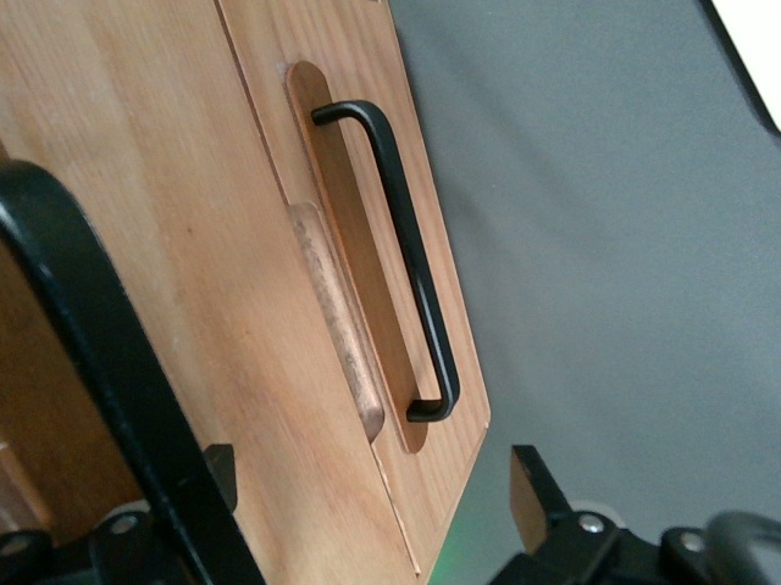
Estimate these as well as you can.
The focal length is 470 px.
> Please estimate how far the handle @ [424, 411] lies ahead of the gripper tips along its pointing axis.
3.9in.
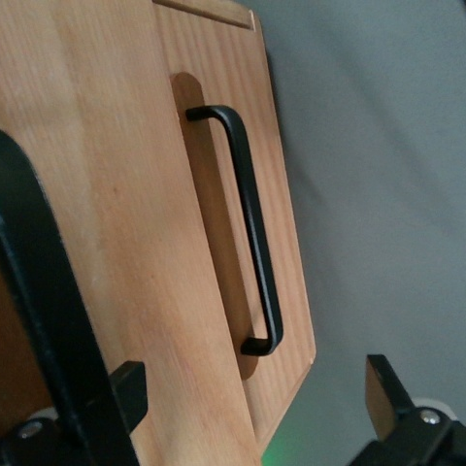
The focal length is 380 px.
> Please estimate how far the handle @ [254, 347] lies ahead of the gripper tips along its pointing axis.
3.6in.
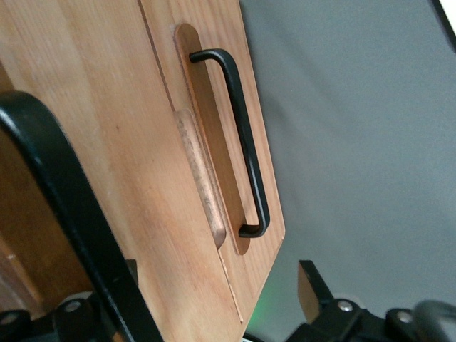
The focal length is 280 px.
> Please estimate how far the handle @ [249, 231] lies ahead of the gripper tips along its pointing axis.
4.0in.
